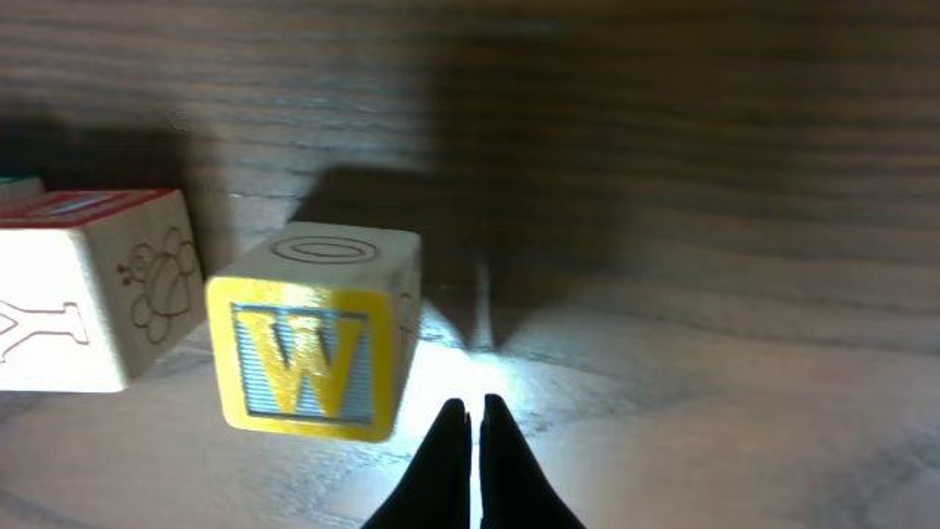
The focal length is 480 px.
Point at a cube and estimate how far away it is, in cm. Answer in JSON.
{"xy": [315, 306], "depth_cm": 7.6}
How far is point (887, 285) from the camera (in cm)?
9.9
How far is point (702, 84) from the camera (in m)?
0.09
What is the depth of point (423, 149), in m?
0.10
